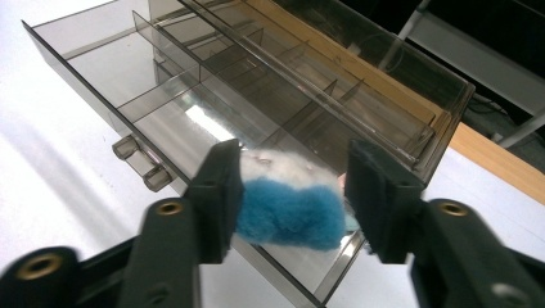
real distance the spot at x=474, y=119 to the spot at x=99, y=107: 188.4 centimetres
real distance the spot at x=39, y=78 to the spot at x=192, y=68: 16.7 centimetres
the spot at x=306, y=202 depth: 12.0 centimetres
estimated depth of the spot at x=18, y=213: 18.8 centimetres
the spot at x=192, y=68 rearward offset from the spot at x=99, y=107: 4.0 centimetres
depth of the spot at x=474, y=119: 156.3 centimetres
